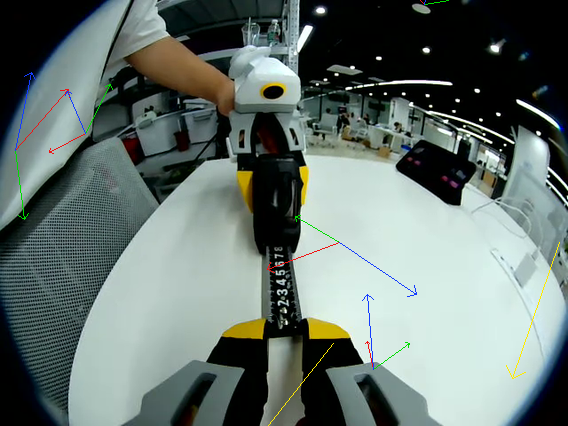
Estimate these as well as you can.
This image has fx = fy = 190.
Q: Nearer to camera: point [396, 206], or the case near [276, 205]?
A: case near [276, 205]
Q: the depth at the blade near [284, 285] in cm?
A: 14.4
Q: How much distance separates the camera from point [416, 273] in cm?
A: 17.2
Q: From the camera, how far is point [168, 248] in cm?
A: 19.7
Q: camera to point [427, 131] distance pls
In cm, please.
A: 373.5
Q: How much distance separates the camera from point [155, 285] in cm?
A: 15.0
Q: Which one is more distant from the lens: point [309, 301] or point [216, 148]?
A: point [216, 148]
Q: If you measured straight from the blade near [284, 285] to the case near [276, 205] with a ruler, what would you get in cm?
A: 7.1
